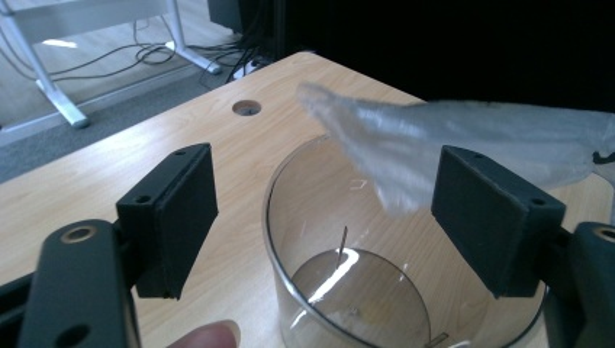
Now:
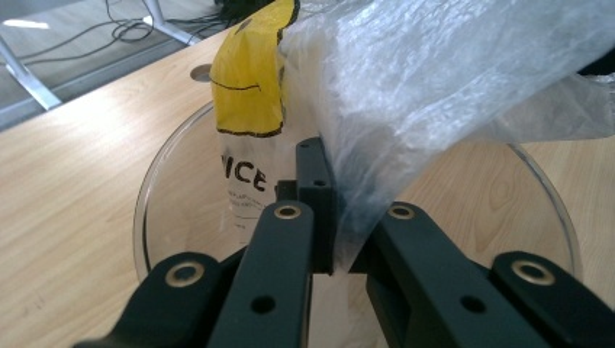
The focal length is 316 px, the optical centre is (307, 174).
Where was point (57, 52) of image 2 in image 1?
[83, 71]
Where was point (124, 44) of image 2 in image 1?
[146, 66]
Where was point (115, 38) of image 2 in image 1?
[138, 60]
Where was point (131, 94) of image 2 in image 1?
[182, 124]
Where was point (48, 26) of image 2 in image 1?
[76, 46]
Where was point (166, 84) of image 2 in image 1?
[212, 116]
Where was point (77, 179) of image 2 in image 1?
hidden
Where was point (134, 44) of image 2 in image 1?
[156, 66]
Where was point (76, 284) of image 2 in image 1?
hidden
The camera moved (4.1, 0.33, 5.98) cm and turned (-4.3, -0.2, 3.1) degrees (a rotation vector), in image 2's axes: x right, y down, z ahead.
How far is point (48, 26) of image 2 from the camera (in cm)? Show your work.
In image 1: (76, 46)
Lens distortion: small
With the camera's turn undone = (76, 46) rotated by (4.3, 0.2, -3.1) degrees = (63, 31)
Disparity in x = 63 - 48 = 15 px
Pixels from centre = 63 - 307 = -244 px
Depth = (focal length * move right - pixels from centre * move ahead) / disparity = (316 * 4.1 - (-244) * 5.98) / 15 = (1295.6 - (-1459.12)) / 15 = 2754.72 / 15 = 183.6 cm
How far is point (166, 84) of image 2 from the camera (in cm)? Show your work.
In image 1: (212, 116)
Lens distortion: small
With the camera's turn undone = (212, 116) rotated by (4.3, 0.2, -3.1) degrees = (208, 97)
Disparity in x = 208 - 166 = 42 px
Pixels from centre = 208 - 307 = -99 px
Depth = (focal length * move right - pixels from centre * move ahead) / disparity = (316 * 4.1 - (-99) * 5.98) / 42 = (1295.6 - (-592.02)) / 42 = 1887.62 / 42 = 44.9 cm
